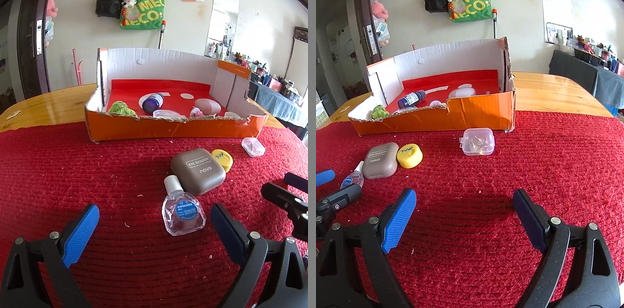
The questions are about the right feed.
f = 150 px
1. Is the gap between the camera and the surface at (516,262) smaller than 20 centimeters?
yes
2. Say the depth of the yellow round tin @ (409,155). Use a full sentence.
The photo places the yellow round tin @ (409,155) at a depth of 14.8 centimeters.
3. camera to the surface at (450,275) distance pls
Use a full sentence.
The depth at the surface at (450,275) is 8.0 centimeters.
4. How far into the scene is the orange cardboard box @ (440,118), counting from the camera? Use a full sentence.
The depth of the orange cardboard box @ (440,118) is 17.9 centimeters.
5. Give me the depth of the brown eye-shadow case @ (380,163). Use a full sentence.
In camera coordinates, the brown eye-shadow case @ (380,163) has a depth of 14.1 centimeters.
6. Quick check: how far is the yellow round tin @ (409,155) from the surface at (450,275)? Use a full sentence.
From the yellow round tin @ (409,155) to the surface at (450,275) it is 12.4 centimeters.
